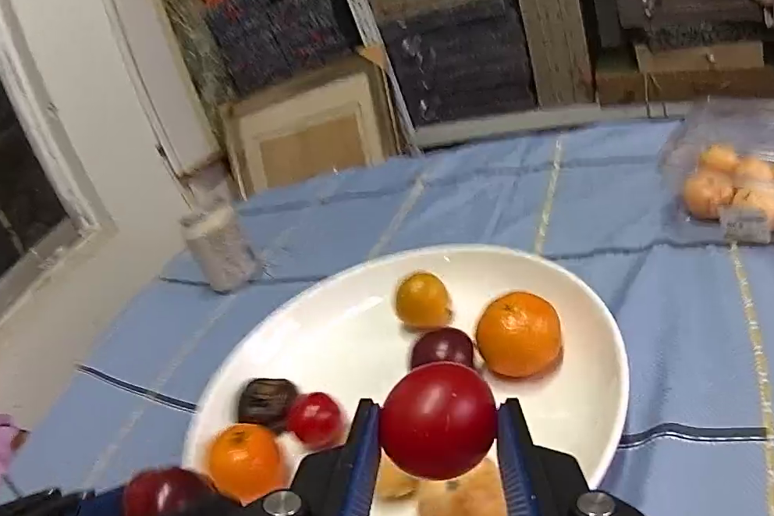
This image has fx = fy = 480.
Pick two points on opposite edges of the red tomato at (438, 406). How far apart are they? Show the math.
Real span: about 3.1 cm
Opposite edges: (438, 363), (438, 480)
Apparent span = 480 - 363 = 117 px
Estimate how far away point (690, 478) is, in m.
0.194
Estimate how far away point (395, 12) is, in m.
1.203
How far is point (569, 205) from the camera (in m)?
0.420
